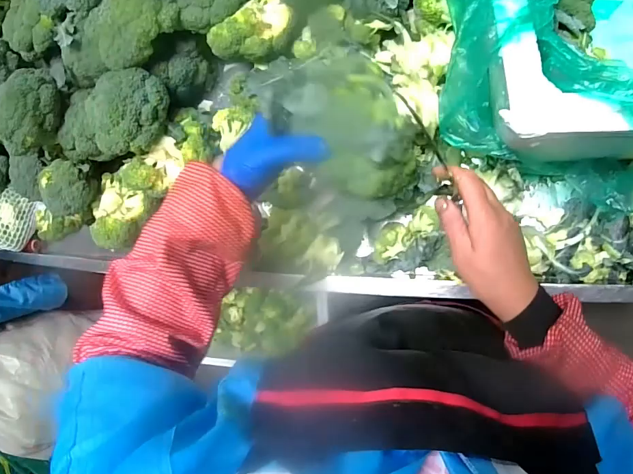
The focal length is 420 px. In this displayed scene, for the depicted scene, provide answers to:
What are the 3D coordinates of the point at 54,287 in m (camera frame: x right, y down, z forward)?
(-0.792, 0.151, 1.083)

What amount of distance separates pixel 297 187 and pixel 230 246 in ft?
0.596

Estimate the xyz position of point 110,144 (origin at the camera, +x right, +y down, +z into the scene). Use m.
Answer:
(-0.264, -0.118, 0.483)

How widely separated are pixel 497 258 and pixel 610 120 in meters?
0.151

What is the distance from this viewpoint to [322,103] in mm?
355

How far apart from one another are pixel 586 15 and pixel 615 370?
373mm

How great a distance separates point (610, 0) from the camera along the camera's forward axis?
376 millimetres

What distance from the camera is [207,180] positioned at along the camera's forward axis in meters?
0.375

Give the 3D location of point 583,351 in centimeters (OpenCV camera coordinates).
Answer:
(21.8, 9.4, 28.4)

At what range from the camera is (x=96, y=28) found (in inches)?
16.68

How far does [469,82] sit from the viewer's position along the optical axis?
33.1cm

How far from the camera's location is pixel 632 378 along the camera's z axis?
27.1 cm

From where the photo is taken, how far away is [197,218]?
0.372m

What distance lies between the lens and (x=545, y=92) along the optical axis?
10.33 inches

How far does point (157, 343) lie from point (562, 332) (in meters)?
0.343

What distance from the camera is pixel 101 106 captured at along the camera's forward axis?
1.487ft

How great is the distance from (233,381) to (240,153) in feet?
0.679
